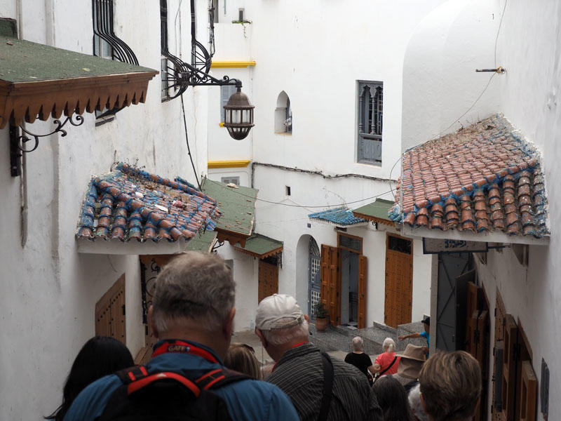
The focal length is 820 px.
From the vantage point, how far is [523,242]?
577cm

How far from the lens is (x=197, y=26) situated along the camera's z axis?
14789 millimetres

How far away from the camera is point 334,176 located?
66.7ft

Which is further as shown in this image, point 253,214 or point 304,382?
point 253,214

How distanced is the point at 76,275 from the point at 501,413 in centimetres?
409

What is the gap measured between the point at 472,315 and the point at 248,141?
14.0 meters

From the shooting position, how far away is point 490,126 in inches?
368

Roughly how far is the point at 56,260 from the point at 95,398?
395 centimetres

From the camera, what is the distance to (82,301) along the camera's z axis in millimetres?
7031

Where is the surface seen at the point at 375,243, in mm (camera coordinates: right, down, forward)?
(2170, 761, 18719)

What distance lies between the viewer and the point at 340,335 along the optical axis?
19.8 metres

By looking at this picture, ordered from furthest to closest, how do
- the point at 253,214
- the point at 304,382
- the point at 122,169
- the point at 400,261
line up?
the point at 400,261
the point at 253,214
the point at 122,169
the point at 304,382

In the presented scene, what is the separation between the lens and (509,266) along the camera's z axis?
7.75m

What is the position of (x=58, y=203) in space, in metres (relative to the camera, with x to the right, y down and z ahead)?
(-1.69, -0.05, 6.24)

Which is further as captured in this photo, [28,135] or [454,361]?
[28,135]

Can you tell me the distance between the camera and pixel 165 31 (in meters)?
11.9

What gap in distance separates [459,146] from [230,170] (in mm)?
14765

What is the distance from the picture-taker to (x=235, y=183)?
23.5 m

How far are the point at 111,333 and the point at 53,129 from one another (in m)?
2.79

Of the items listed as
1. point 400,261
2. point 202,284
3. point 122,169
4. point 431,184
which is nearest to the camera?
point 202,284

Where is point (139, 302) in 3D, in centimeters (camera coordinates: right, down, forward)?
(-174, 114, 1016)

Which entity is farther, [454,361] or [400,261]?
[400,261]

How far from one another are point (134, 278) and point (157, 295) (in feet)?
24.2
